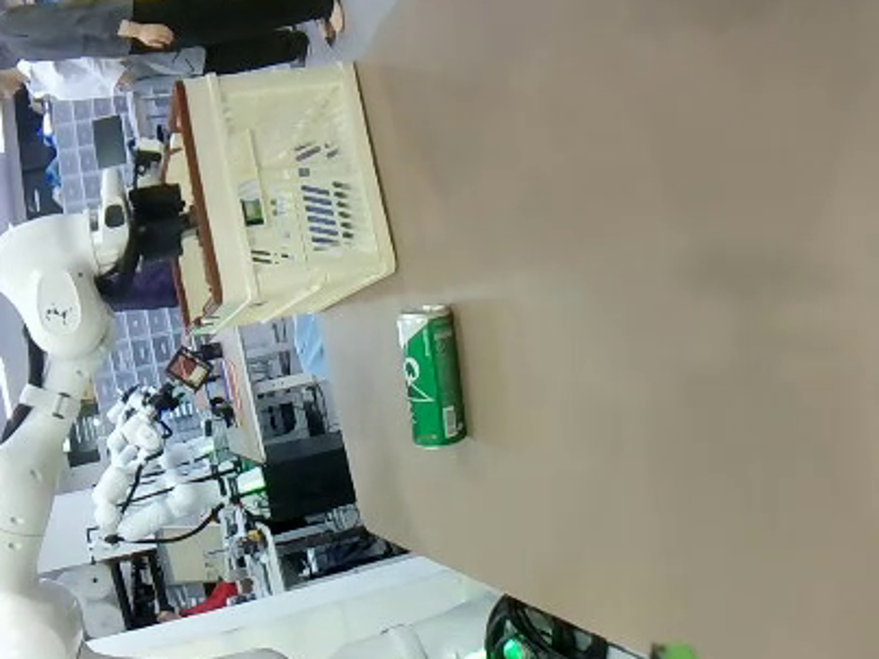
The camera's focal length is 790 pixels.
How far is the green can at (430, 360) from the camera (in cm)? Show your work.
Actual size ≈ 13.3 cm
Edges: (423, 306), (442, 447)
Apparent size = √((442 − 423)² + (447 − 306)²) = 142 px
Distance from the camera = focal length × actual size / apparent size = 790 × 13.3 / 142 = 74.0 cm
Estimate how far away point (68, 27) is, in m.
2.769
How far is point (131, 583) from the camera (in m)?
5.518
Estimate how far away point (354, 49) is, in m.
3.096
